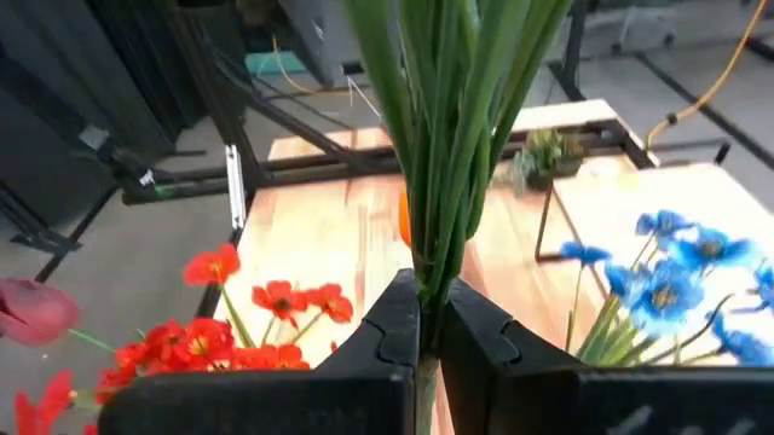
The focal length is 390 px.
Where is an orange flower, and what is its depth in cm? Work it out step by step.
Pixel: (213, 266)
Endpoints: (205, 253), (217, 283)
Span in the image = sqrt((217 - 205)^2 + (283 - 253)^2) = 32 px
True span: about 2.2 cm
Distance from the camera = focal length * true span / span in the image = 390 * 2.2 / 32 = 26.8 cm
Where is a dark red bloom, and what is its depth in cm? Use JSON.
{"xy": [275, 297], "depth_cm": 24.9}
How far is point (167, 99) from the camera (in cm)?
264.3
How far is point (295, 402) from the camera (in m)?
0.036
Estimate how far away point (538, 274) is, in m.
0.566
